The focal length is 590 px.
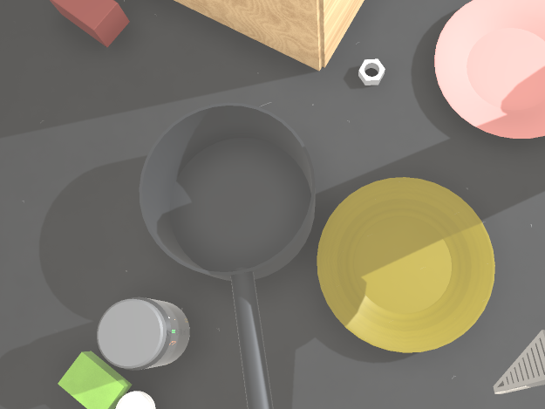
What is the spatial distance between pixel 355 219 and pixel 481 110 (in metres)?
0.185

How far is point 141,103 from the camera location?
0.695 meters

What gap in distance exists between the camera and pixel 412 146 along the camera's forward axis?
0.653m

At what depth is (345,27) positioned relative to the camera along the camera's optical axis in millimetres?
678

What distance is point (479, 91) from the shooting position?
65.5cm

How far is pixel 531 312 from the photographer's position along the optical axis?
60.4 centimetres

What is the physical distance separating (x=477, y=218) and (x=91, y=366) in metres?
0.425

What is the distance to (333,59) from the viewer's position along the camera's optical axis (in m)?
0.684

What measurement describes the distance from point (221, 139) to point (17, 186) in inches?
9.62

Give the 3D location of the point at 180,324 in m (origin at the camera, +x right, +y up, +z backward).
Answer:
(-0.092, -0.120, -0.591)

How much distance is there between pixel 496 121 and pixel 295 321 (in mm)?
306

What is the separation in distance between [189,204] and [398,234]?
0.231 m

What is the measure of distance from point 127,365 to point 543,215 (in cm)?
44.8

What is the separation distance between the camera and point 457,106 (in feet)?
2.097

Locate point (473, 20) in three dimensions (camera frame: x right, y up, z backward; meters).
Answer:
(0.229, 0.209, -0.664)

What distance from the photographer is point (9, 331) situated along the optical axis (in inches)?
25.68

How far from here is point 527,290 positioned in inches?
23.98

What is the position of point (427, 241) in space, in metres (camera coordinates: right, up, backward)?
(0.165, -0.039, -0.626)
